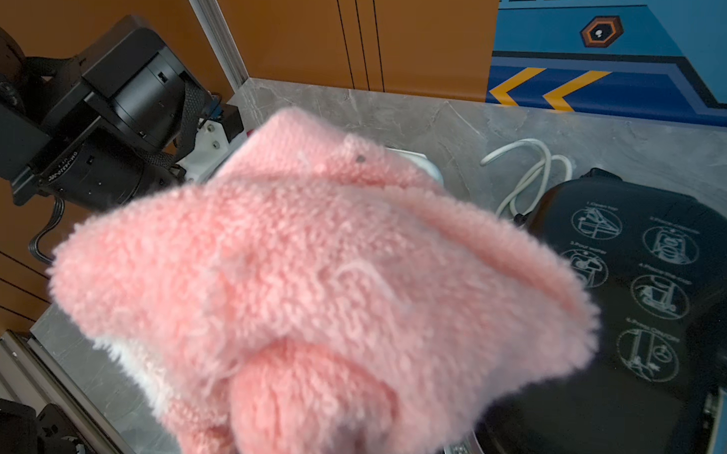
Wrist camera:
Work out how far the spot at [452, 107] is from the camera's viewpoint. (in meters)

about 0.664 m

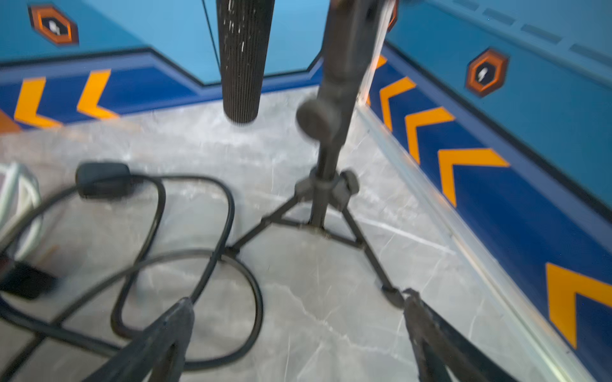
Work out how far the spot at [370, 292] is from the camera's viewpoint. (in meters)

about 0.203 m

